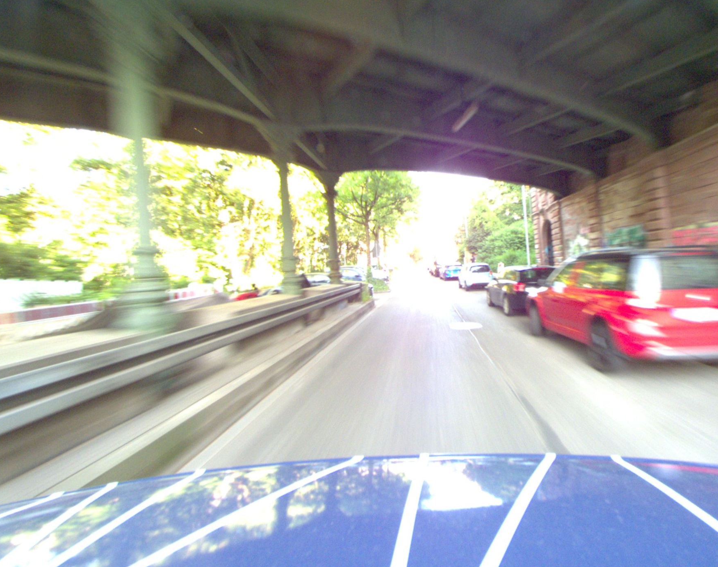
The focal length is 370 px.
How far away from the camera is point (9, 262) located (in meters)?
17.3

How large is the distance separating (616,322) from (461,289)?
1795 cm

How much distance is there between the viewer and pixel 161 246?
25.2m

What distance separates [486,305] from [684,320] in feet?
33.5

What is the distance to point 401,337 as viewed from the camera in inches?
341

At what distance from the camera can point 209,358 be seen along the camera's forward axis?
14.7 feet

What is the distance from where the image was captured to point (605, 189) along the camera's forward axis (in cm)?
1299

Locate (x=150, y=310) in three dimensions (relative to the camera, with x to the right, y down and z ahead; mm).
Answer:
(-2075, 267, 4321)

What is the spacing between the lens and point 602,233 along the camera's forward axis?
1352 centimetres

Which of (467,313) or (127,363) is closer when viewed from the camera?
(127,363)

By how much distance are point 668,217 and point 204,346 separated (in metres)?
12.1

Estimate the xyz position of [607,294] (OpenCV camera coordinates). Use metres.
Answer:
(3.28, 0.16, 4.41)

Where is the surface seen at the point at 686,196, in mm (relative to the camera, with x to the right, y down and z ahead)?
(8917, -2346, 8637)

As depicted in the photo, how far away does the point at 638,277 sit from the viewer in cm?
388

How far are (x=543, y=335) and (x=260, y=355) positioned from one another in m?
4.95

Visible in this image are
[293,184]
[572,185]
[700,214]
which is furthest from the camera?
[293,184]

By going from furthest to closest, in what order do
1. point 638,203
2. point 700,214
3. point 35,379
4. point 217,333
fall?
point 638,203, point 700,214, point 217,333, point 35,379

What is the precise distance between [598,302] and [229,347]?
4762 millimetres

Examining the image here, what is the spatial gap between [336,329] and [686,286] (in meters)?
6.55

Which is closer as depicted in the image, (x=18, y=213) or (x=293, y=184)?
(x=293, y=184)

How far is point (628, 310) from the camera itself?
12.7 feet

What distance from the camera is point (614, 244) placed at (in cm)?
1267

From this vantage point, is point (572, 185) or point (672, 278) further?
point (572, 185)
